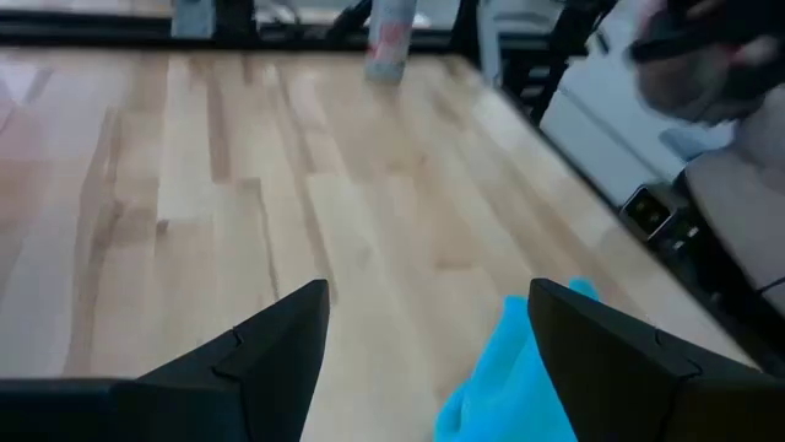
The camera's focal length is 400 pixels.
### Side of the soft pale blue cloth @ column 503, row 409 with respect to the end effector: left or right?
Right, judging by the image.

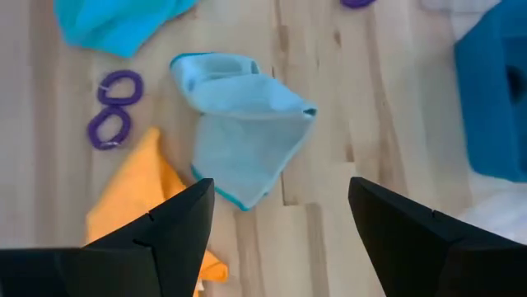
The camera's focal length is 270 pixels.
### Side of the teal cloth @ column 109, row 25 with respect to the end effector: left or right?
Left, judging by the image.

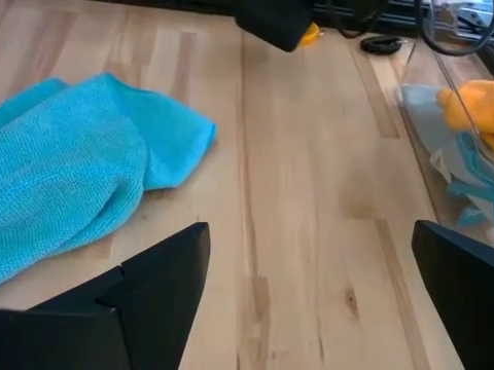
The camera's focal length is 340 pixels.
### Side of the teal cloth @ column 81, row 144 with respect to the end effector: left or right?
Left, judging by the image.

